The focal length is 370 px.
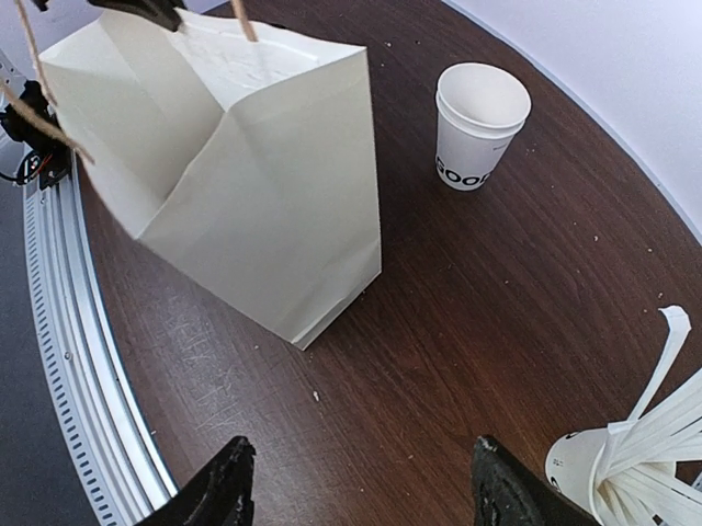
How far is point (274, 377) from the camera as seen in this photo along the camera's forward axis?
1.128ft

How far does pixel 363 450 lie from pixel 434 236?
229mm

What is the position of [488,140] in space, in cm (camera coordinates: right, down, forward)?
(11.9, -10.7, 30.9)

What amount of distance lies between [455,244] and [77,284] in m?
0.472

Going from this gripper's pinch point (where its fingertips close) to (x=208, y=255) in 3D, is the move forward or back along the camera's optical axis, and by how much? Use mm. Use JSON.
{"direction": "forward", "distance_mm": 60}

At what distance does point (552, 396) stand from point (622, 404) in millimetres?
92

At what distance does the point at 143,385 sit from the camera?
1.127ft

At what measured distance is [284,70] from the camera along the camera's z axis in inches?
5.90

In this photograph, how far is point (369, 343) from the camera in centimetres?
35.2

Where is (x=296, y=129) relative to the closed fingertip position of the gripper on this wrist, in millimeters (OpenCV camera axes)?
(-25, -105, 46)

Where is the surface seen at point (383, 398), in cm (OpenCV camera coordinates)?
(2.5, 12.9, 33.1)

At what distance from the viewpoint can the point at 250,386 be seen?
1.120 feet

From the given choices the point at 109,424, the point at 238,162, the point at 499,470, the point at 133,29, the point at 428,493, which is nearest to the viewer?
the point at 499,470

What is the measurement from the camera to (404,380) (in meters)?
0.336

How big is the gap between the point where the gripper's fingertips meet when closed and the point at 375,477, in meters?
0.257

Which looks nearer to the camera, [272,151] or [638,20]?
[272,151]

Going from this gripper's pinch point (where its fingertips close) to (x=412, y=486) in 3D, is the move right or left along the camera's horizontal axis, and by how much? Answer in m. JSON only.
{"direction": "right", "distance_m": 0.050}

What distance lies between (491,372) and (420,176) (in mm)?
229

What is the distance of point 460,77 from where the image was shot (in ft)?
1.056

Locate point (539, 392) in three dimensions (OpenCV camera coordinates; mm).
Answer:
(180, 131, 322)

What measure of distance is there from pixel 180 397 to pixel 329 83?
34.1cm

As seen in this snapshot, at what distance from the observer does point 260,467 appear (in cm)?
31.1

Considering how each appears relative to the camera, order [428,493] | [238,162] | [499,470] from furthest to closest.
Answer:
[428,493], [238,162], [499,470]

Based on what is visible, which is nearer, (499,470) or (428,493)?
(499,470)

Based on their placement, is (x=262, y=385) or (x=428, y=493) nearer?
(x=428, y=493)

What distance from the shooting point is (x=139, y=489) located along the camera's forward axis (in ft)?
0.979

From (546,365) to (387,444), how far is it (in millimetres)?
176
